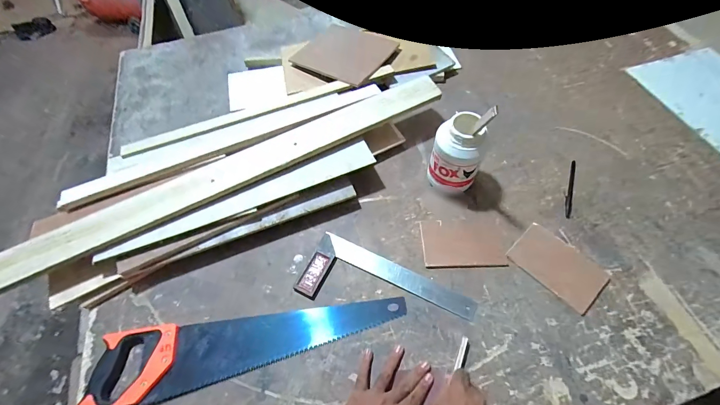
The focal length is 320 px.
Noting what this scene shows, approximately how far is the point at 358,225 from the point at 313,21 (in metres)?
0.72

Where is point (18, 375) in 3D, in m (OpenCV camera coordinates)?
(-1.311, 0.663, 1.233)

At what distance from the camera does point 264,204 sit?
1.988 feet

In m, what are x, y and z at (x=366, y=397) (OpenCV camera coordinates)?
(0.009, 0.292, 0.482)

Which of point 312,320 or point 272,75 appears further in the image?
point 272,75

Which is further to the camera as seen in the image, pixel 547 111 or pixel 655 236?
pixel 547 111

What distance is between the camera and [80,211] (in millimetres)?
596

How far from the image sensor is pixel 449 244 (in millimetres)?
610

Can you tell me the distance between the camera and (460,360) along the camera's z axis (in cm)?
50.5

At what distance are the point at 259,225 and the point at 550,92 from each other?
763mm

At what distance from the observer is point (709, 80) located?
0.77m

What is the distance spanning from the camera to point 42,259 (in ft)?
1.75

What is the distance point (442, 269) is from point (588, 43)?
79.5 centimetres

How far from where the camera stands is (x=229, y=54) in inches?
36.21

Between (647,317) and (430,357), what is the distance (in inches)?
14.46

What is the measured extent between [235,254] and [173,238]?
4.33 inches

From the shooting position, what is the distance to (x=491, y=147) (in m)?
0.72

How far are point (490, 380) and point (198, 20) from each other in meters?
1.62

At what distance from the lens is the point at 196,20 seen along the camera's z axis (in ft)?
4.46

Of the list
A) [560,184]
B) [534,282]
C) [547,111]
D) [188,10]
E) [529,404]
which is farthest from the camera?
[188,10]

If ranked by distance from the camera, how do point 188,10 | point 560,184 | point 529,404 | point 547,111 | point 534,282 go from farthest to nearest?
point 188,10 → point 547,111 → point 560,184 → point 534,282 → point 529,404

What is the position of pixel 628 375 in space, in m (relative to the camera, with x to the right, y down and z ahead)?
(0.413, 0.266, 0.494)

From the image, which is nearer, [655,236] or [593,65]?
[655,236]
